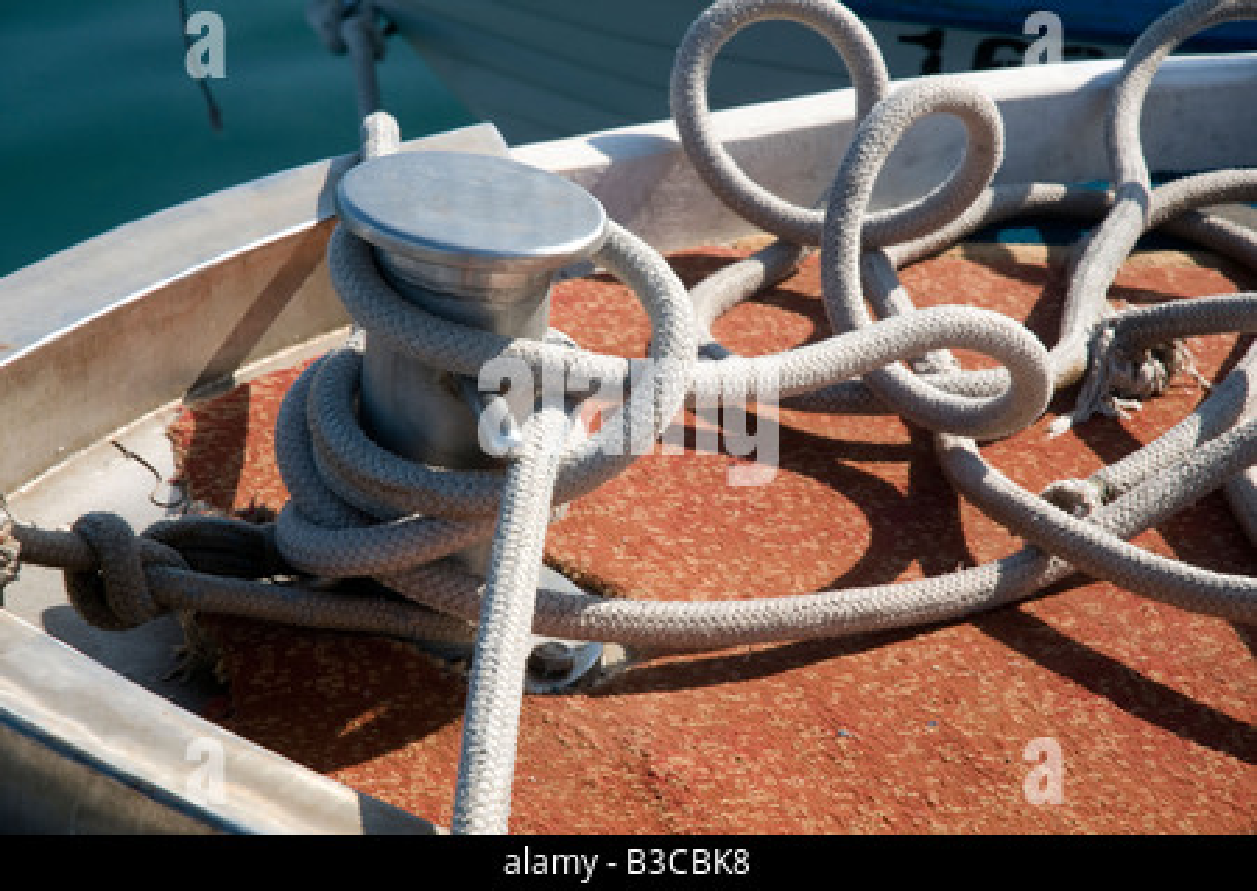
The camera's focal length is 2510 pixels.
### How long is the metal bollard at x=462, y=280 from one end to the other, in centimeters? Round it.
27

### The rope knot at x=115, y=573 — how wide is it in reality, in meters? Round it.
0.06

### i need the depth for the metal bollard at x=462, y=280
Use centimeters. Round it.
124

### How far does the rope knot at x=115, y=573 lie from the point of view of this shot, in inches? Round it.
51

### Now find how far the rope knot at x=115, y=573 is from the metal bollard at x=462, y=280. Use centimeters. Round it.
25

